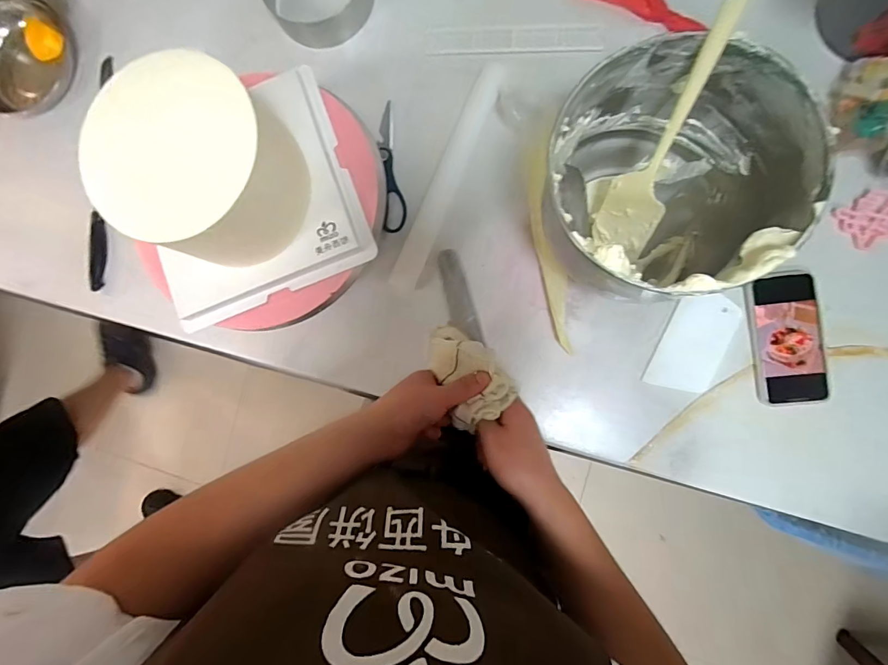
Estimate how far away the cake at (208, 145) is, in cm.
40.8
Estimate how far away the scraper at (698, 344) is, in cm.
54.2
